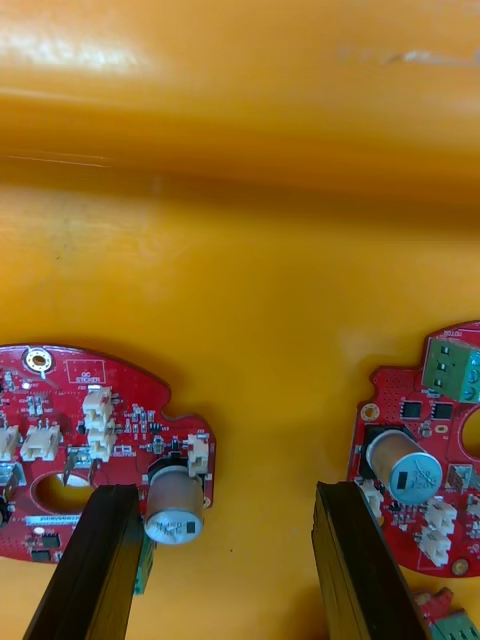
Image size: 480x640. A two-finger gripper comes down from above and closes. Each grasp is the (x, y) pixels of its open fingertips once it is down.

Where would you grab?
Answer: [[393, 527], [471, 524]]

